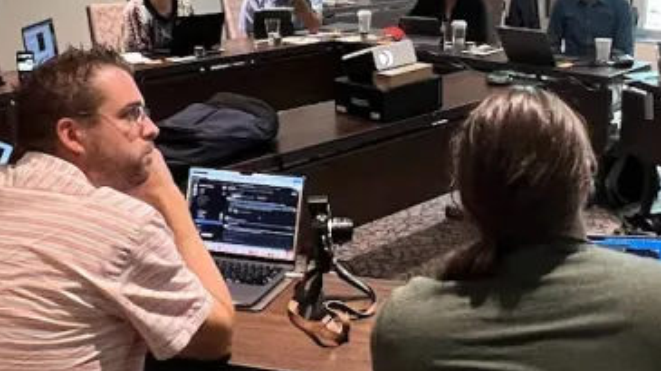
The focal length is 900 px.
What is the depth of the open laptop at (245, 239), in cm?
213.3
